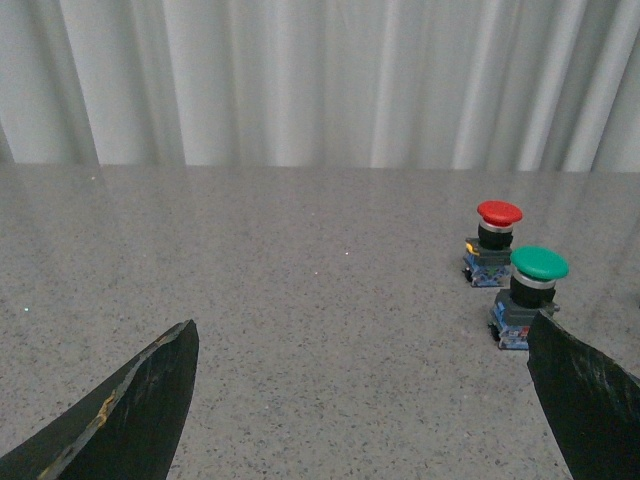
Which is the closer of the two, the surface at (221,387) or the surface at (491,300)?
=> The surface at (221,387)
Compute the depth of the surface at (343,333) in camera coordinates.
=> 326 mm
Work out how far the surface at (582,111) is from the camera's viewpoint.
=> 662 mm
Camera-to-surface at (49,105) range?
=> 668 mm
